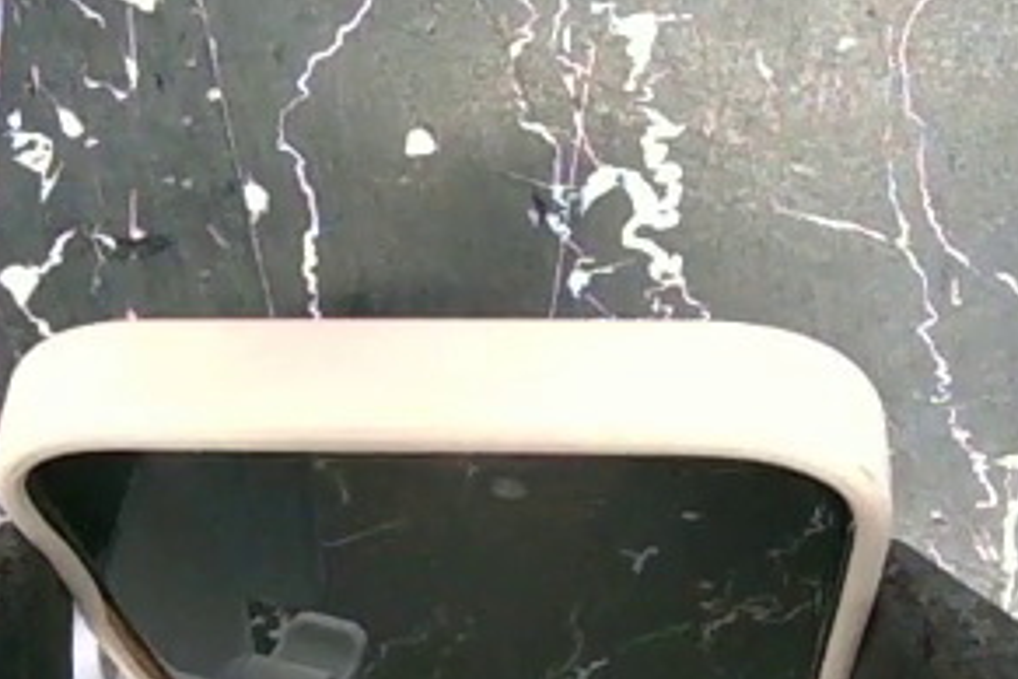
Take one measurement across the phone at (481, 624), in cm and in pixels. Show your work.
Physical size ≈ 6.8 cm
Edge pixels: (87, 620), (860, 628)
Apparent size = √((860 − 87)² + (628 − 620)²) = 773 px
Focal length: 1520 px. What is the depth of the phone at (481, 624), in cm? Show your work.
Distance from the camera = focal length × physical size / apparent size = 1520 × 6.8 / 773 = 13.4 cm
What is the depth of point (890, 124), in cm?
23.1
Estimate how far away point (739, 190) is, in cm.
23.3
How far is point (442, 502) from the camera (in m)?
0.12
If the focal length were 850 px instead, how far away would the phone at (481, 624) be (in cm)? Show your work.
Distance from the camera = focal length × physical size / apparent size = 850 × 6.8 / 773 = 7.5 cm
